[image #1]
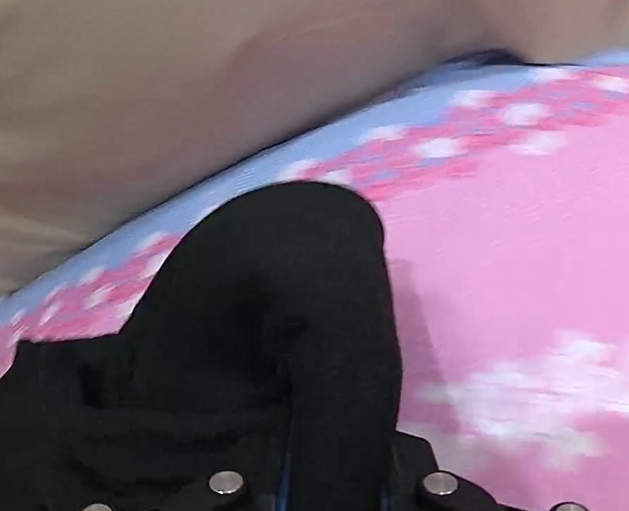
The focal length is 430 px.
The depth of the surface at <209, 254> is 18.9 centimetres.
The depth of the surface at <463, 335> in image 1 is 20.8 centimetres.
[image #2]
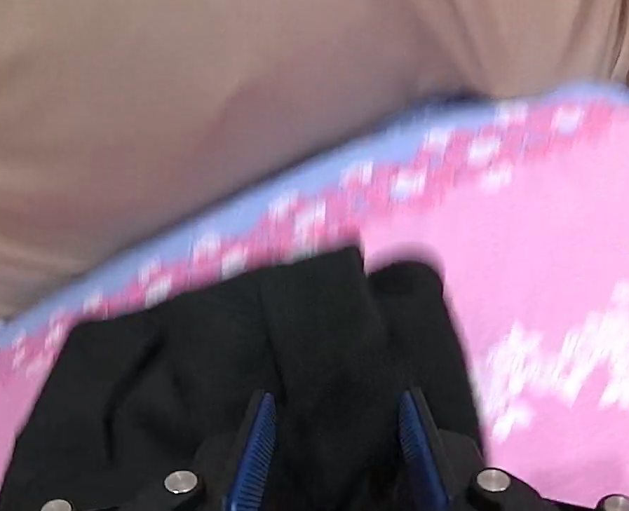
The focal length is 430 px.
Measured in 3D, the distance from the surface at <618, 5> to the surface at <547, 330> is 42.5 centimetres.
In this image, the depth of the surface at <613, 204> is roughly 27.0 centimetres.
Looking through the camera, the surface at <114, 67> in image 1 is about 36.2 centimetres away.
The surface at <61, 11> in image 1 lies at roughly 31.1 centimetres from the camera.
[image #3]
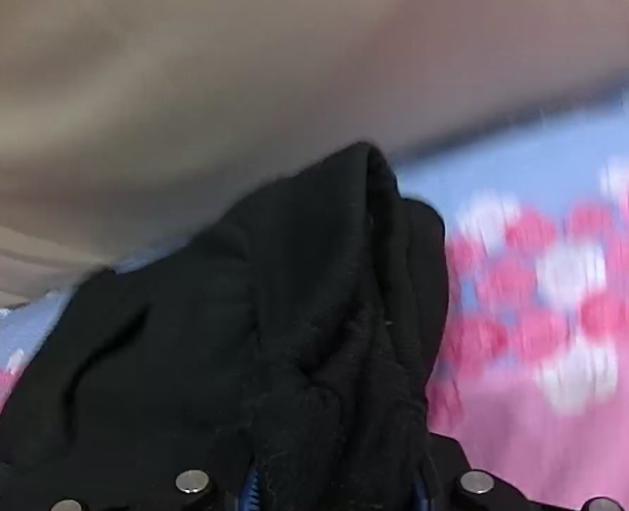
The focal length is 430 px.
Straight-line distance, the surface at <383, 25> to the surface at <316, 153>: 8.9 centimetres.
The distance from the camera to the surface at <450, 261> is 23.4 centimetres.
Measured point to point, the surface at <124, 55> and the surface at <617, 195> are 27.4 centimetres apart.
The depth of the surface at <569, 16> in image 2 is 36.9 centimetres.
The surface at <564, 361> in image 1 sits 17.0 centimetres from the camera.
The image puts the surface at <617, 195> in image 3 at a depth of 20.4 centimetres.
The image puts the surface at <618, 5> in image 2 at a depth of 34.6 centimetres.
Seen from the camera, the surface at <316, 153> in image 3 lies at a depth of 24.2 centimetres.
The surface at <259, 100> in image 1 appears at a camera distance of 43.3 centimetres.
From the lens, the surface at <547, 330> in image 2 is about 21.7 centimetres away.
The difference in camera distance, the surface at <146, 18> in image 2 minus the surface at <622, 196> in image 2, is 9.2 centimetres.
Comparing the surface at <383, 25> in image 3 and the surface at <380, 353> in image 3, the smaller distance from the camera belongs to the surface at <380, 353> in image 3.
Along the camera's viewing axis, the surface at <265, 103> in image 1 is 43.8 centimetres out.
